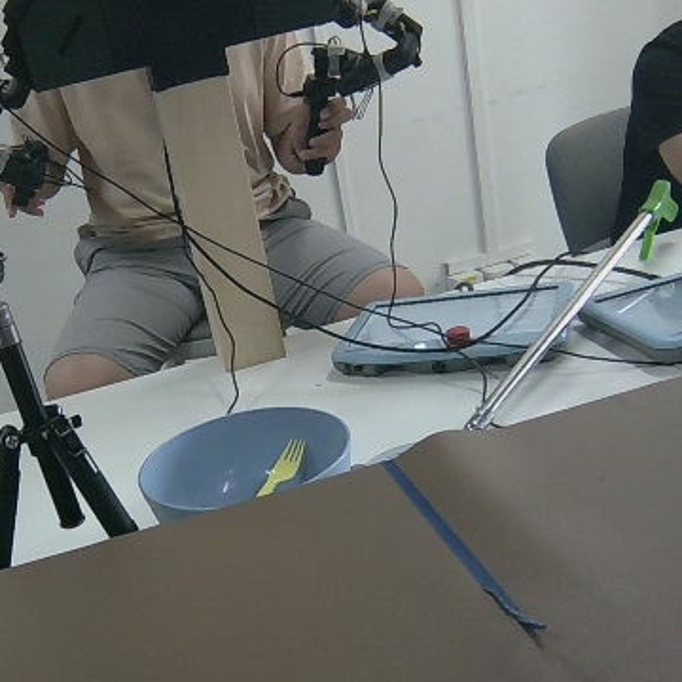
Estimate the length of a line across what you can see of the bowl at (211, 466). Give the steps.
True size: about 19.8 cm
Edge pixels: (139, 485), (347, 427)
Size in the image = sqrt((347 - 139)^2 + (485 - 427)^2) = 216 px
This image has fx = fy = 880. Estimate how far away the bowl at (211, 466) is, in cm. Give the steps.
Distance = focal length * true size / size in the image = 880 * 19.8 / 216 = 80.7 cm
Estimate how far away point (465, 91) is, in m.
2.506
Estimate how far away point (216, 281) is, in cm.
123.2
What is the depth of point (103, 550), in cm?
68.1
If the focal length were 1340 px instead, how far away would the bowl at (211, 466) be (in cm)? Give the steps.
Distance = focal length * true size / size in the image = 1340 * 19.8 / 216 = 122.8 cm
